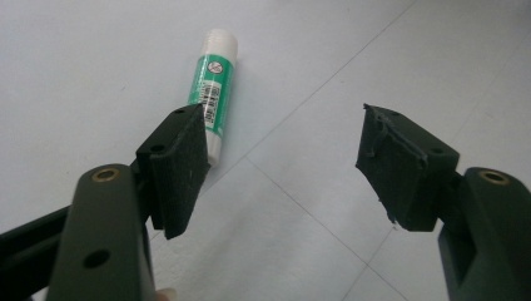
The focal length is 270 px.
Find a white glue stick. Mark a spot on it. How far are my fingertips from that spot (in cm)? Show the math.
Where the fingertips would meet: at (277, 138), depth ~ 10.8 cm
White glue stick: at (216, 63), depth ~ 17.3 cm
Ahead = object depth - fingertip depth = 17.3 - 10.8 = 6.5 cm
Right of the fingertips ~ -3.6 cm
Down from the fingertips ~ -5.1 cm
Straight-line distance = sqrt(ahead**2 + right**2 + down**2) = sqrt(6.5**2 + (-3.6)**2 + (-5.1)**2) = 9.0 cm
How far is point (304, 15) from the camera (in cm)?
23.6
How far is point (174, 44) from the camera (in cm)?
21.4
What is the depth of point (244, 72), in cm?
20.3
